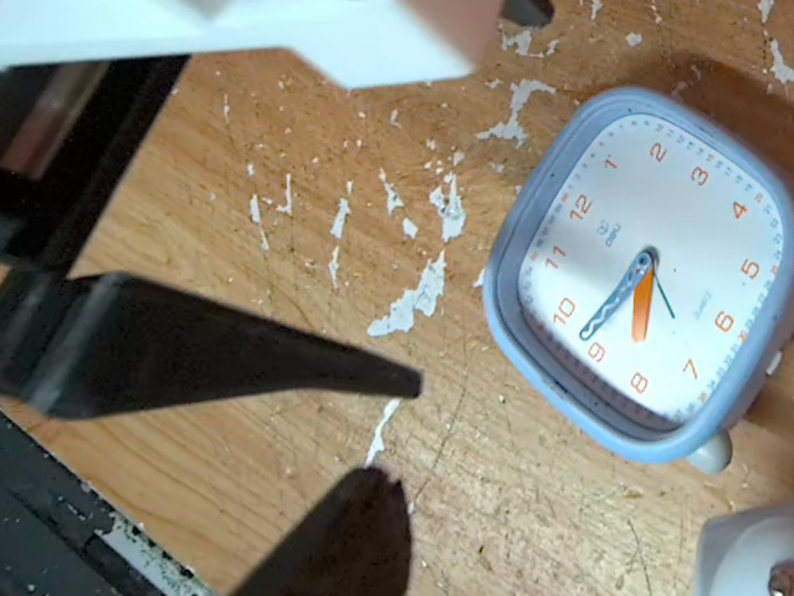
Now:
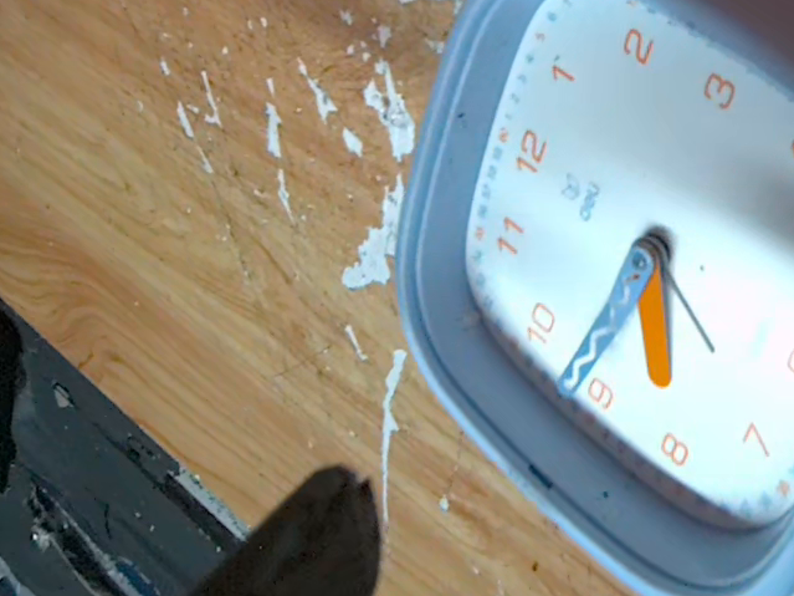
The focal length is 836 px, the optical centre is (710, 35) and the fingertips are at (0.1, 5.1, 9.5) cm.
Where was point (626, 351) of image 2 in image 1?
[619, 322]
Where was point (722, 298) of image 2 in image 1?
[683, 286]
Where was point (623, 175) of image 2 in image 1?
[635, 220]
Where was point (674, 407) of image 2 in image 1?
[643, 354]
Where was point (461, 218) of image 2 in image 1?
[526, 246]
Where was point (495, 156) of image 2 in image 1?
[556, 210]
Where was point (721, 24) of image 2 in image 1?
[712, 138]
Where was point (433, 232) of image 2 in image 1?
[515, 244]
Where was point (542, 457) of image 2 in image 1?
[563, 377]
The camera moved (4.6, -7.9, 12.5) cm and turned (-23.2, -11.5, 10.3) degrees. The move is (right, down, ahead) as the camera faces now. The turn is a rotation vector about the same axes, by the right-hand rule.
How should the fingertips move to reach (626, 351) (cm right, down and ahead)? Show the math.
Match in image 1: (619, 322)
Lens distortion: small
Corrected for the turn = (619, 322) rotated by (23.2, 11.5, -10.3) degrees = (809, -30)
Shift in y = -30 - 351 = -381 px
Pixels from centre = -30 - 35 = -65 px
Depth = (focal length * move down - pixels from centre * move ahead) / shift = (836 * (-7.9) - (-65) * 12.5) / (-381) = (-6604.4 - (-812.5)) / (-381) = -5791.9 / (-381) = 15.2 cm
Right of the camera ~ -1.5 cm
Down from the camera ~ 5.4 cm
From the fingertips = (right, down, depth) - fingertips = (-1.5, 5.4, 15.2) - (0.1, 5.1, 9.5) = (-1.6, 0.3, 5.7) cm
Is that point where the fingertips would close? no
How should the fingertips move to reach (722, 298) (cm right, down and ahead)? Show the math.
Match in image 1: (683, 286)
Lens distortion: small
Corrected for the turn = (683, 286) rotated by (23.2, 11.5, -10.3) degrees = (866, -73)
Shift in y = -73 - 298 = -371 px
Pixels from centre = -73 - 35 = -108 px
Depth = (focal length * move down - pixels from centre * move ahead) / shift = (836 * (-7.9) - (-108) * 12.5) / (-371) = (-6604.4 - (-1350)) / (-371) = -5254.4 / (-371) = 14.2 cm
Right of the camera ~ 0.2 cm
Down from the camera ~ 4.2 cm
From the fingertips = (right, down, depth) - fingertips = (0.2, 4.2, 14.2) - (0.1, 5.1, 9.5) = (0.1, -0.9, 4.7) cm
Is that point where the fingertips would close? no
